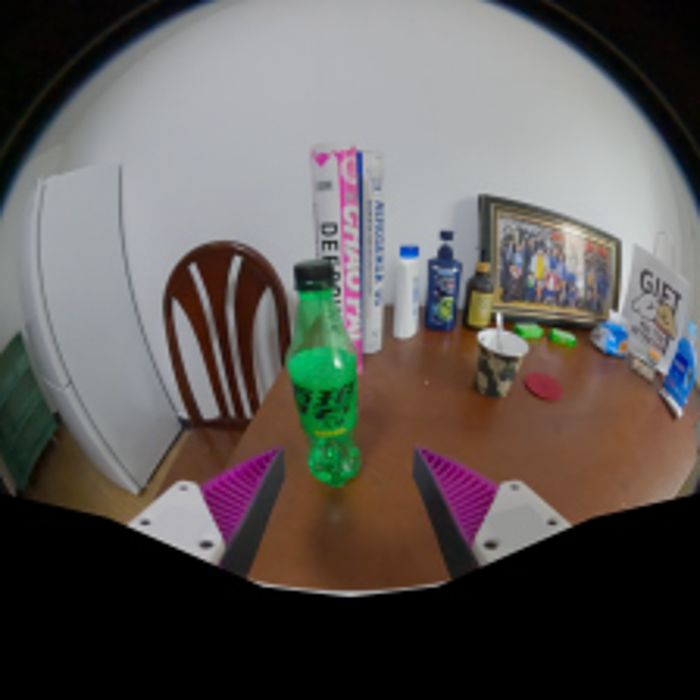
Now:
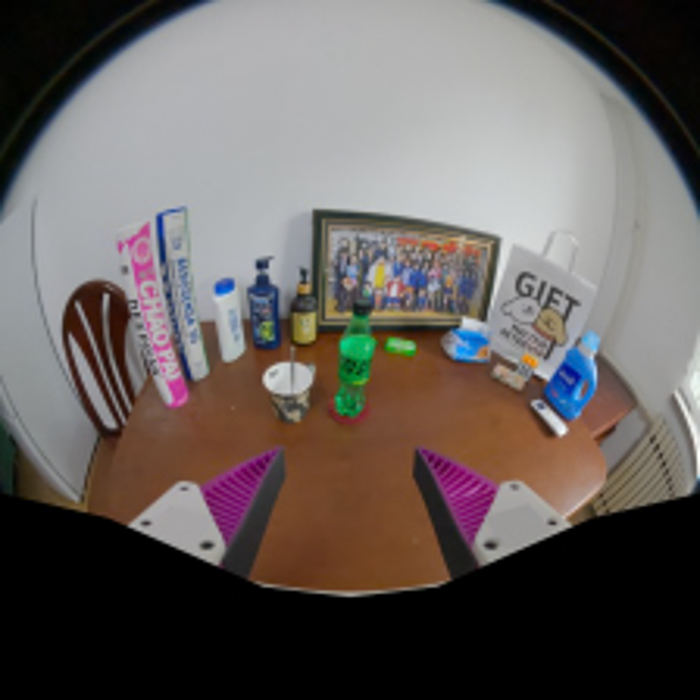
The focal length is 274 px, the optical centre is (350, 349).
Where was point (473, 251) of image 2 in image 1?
[603, 251]
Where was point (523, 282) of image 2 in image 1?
[645, 279]
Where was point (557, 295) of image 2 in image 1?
[668, 290]
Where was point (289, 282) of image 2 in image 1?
hidden
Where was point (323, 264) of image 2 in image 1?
[492, 249]
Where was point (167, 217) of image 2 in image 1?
[366, 155]
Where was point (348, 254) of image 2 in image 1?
[513, 242]
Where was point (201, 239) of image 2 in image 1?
hidden
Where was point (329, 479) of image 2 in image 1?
[551, 452]
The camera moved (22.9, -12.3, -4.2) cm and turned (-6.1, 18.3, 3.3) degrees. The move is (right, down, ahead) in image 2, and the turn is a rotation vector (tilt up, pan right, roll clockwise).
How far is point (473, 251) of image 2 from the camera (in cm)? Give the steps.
Match in image 1: (603, 251)
Lens distortion: too large to triangulate
Depth ≈ 79.3 cm
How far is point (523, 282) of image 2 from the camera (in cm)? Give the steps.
Match in image 1: (645, 279)
Lens distortion: too large to triangulate
Depth ≈ 67.9 cm
